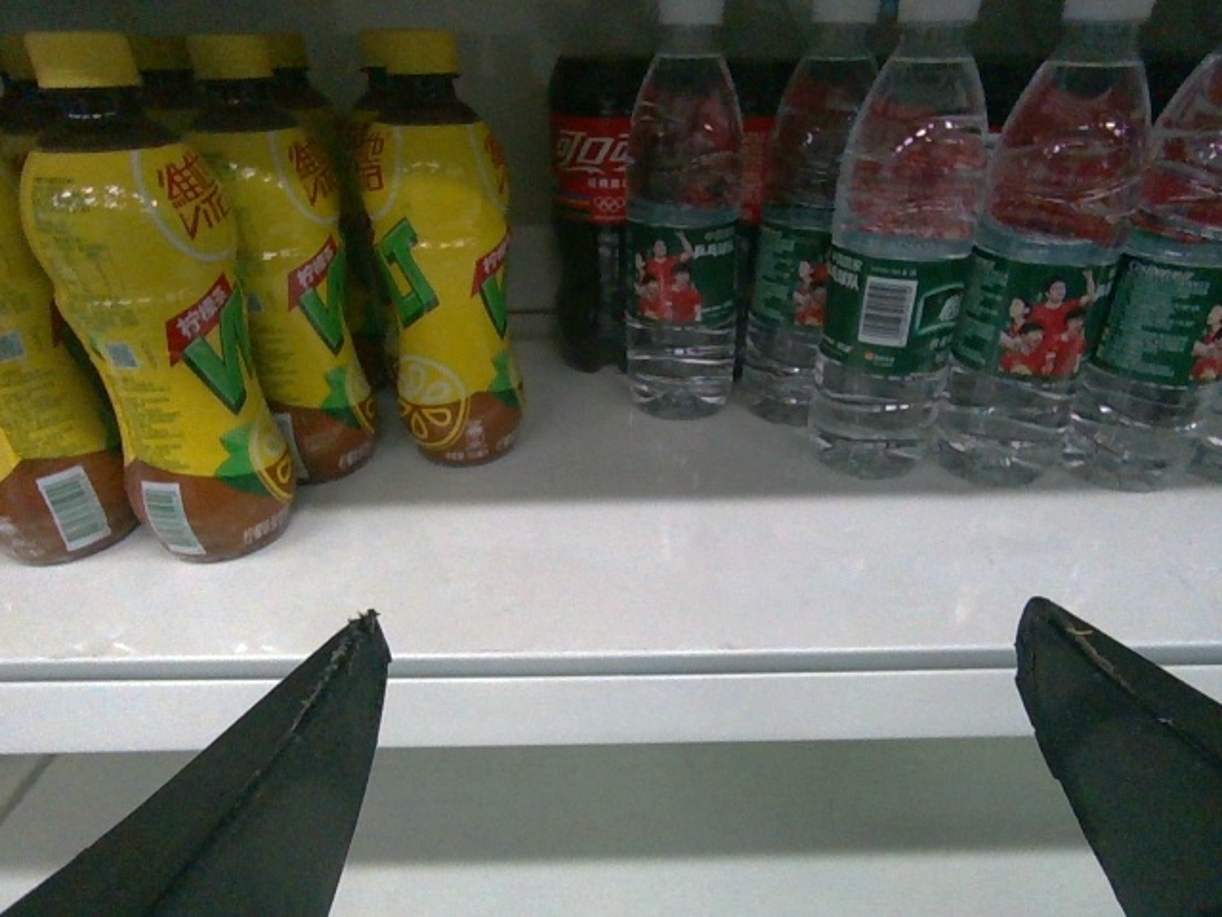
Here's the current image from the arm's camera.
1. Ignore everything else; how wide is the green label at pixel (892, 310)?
2.3 inches
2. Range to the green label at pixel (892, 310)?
14.0 inches
